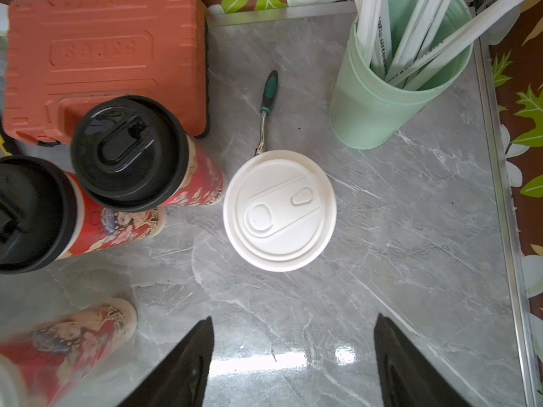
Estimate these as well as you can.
- I'd like to know how much farther the point at x=265, y=166 is than the point at x=200, y=363 from where the camera is. Answer in metres.
- 0.075 m
- Tell me the distance from the camera to the screwdriver seen at x=267, y=95. Answer in metres.
- 0.341 m
- Judging by depth only, is the point at x=296, y=45 nearer to the viewer than the point at x=189, y=125?
- no
